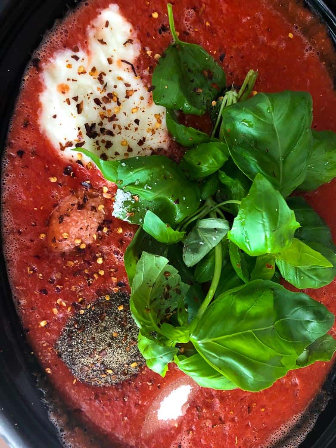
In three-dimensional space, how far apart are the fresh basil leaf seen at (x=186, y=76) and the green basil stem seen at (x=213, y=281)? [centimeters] around 12.3 centimeters
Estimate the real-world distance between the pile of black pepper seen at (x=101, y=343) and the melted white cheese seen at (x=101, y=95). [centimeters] around 15.4 centimeters
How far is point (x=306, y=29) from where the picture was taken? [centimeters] around 39.1 centimeters
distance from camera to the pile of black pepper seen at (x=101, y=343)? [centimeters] around 38.2 centimeters
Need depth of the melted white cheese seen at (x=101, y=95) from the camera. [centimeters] around 36.6 centimeters
